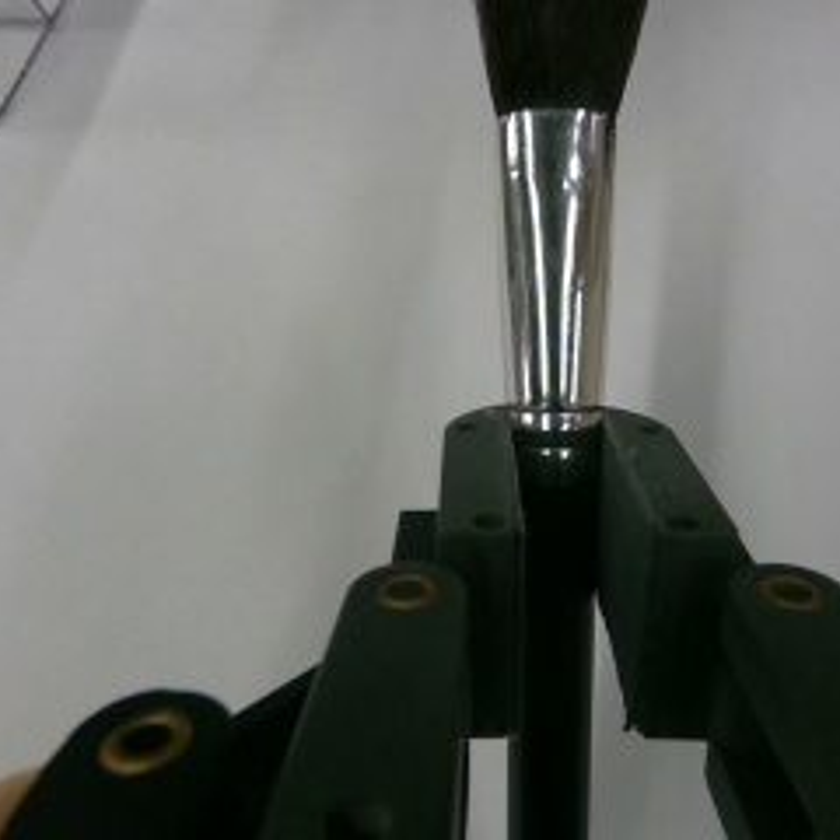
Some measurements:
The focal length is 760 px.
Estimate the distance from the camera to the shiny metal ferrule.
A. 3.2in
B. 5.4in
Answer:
A
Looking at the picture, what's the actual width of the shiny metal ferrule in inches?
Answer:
0.4in.
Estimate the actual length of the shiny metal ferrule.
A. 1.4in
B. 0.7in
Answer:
A
